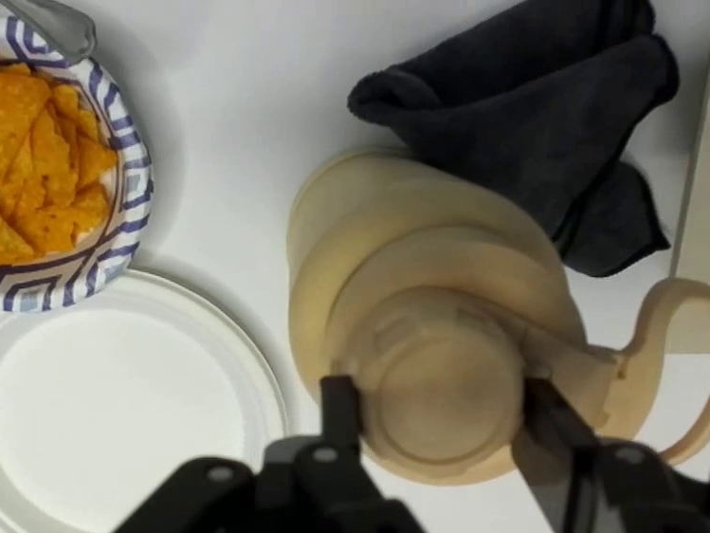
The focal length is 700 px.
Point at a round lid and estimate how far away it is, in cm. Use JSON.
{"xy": [433, 361], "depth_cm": 15.3}
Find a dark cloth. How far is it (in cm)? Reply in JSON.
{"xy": [517, 105], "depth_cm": 30.4}
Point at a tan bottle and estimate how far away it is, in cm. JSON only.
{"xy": [433, 311], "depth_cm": 15.7}
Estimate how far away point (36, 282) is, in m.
0.387
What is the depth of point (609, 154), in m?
0.363
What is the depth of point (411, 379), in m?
0.153
